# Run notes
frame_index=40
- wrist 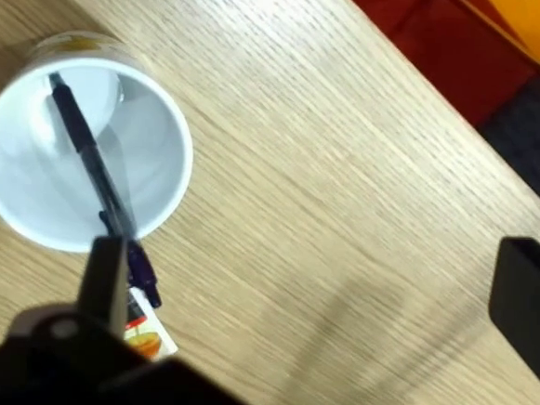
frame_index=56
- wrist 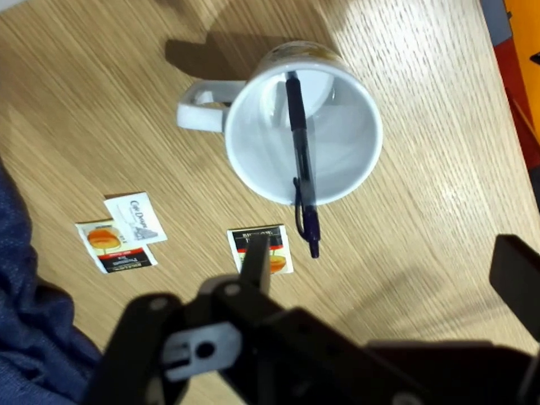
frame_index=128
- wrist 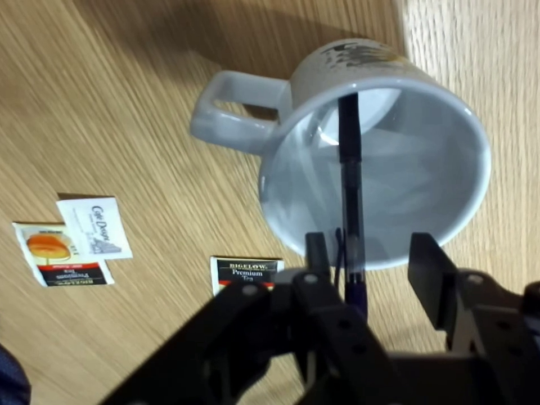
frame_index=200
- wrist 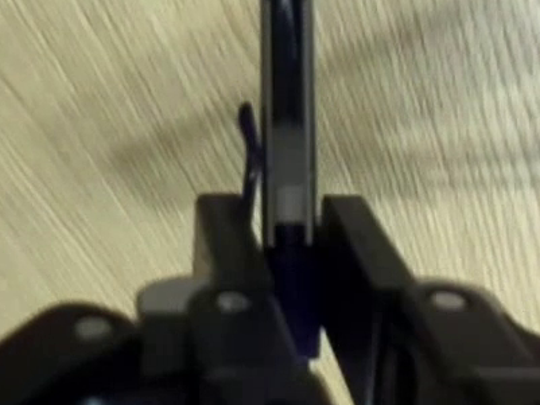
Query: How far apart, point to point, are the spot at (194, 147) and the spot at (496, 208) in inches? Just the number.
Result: 5.7
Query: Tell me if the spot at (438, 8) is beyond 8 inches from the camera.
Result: Yes.
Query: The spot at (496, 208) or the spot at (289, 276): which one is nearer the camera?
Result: spot at (289, 276)
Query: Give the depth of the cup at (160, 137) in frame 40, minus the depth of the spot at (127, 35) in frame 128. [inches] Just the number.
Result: 4.1
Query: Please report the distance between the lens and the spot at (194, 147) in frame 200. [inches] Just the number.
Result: 19.1
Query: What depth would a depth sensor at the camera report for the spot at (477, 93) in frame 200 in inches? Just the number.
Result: 17.3
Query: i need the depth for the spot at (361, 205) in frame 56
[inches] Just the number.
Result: 14.3
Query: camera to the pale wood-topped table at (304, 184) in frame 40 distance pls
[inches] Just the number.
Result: 16.7
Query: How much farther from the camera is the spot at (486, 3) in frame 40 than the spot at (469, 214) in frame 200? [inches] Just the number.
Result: 28.8
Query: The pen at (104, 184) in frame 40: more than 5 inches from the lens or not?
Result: Yes.
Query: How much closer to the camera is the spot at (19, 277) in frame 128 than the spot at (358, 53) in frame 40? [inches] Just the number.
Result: 2.5
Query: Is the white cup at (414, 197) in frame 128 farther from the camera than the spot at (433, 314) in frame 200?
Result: Yes.
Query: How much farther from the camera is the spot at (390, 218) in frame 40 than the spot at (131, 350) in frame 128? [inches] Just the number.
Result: 2.7
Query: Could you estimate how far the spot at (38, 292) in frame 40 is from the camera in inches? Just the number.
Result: 16.2
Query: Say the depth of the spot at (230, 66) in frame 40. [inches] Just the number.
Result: 14.8
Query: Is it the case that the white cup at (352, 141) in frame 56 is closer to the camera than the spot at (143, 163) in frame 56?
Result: Yes.
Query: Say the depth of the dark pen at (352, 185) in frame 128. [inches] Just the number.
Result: 7.1
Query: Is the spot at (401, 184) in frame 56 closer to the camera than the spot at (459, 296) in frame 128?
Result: No.
